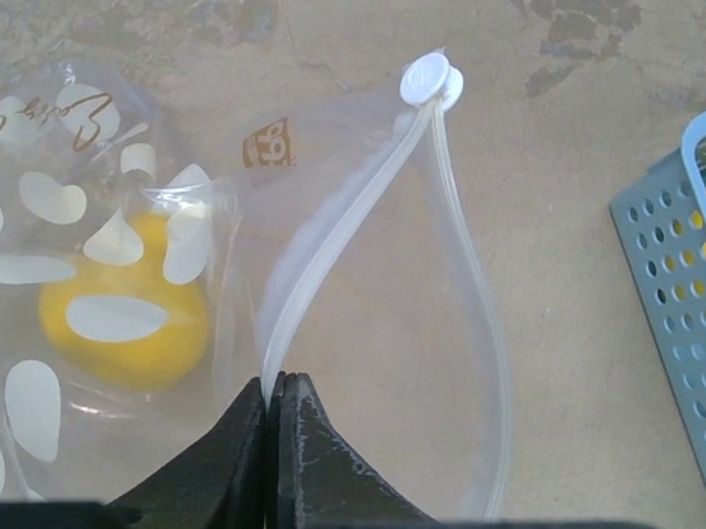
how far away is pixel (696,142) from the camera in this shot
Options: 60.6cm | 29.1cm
29.1cm
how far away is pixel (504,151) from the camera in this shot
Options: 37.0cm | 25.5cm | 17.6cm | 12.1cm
37.0cm
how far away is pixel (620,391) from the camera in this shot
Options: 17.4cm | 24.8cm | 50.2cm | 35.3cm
35.3cm
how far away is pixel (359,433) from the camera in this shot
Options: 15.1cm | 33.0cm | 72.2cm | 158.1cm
33.0cm
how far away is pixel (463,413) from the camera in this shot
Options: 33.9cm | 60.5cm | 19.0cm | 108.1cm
33.9cm
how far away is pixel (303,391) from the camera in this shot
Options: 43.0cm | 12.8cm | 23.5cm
12.8cm
